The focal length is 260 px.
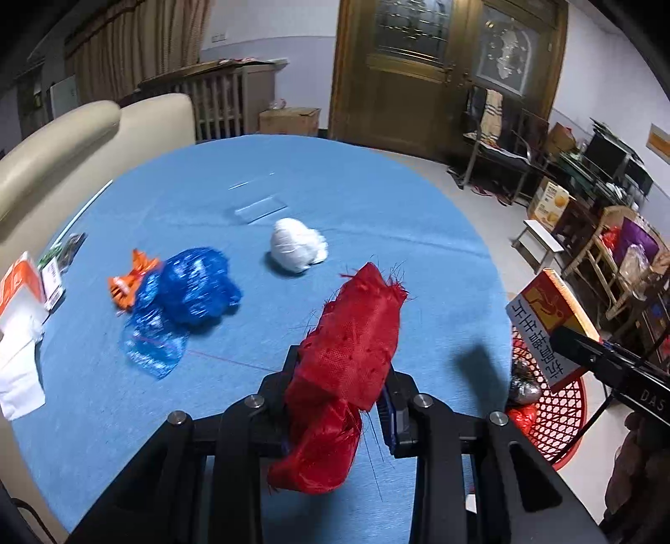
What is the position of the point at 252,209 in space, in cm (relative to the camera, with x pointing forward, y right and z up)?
(36.1, -12.2, 11.5)

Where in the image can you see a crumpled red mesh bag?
(348,360)

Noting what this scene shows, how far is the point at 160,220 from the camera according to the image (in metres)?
0.34

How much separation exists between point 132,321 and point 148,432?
0.10 metres

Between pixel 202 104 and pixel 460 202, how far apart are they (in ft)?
7.36

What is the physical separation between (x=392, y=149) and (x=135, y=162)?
243.2 cm

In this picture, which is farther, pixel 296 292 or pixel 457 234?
pixel 457 234

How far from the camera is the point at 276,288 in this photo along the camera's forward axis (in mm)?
266

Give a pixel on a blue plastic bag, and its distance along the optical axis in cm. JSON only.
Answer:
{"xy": [184, 297], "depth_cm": 19.1}

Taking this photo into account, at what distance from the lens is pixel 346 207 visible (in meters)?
0.38

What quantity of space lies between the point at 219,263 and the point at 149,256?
0.535 ft

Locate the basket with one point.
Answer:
[553, 414]

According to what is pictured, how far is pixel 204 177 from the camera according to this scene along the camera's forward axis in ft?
1.44

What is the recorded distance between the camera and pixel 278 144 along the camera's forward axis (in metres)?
0.57

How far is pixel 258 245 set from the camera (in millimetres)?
310

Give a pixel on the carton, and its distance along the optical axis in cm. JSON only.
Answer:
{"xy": [545, 322], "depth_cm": 12.9}

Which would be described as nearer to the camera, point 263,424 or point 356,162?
point 263,424

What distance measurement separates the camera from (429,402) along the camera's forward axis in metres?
0.08

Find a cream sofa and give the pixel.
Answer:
[63, 155]

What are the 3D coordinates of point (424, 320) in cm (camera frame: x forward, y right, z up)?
(25.2, 9.3, -3.5)

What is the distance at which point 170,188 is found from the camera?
0.41m

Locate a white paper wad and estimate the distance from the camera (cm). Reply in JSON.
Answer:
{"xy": [297, 247], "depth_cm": 26.0}

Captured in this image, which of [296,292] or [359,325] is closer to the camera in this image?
[359,325]
